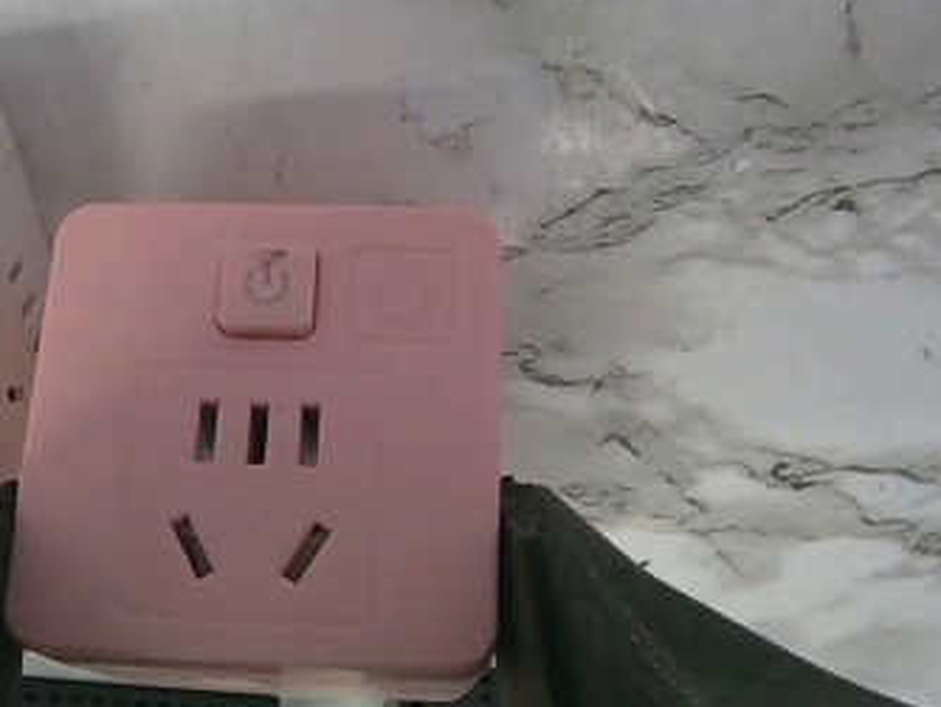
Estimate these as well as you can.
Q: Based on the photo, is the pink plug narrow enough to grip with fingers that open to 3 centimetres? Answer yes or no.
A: No.
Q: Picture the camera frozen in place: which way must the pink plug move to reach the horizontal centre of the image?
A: Right.
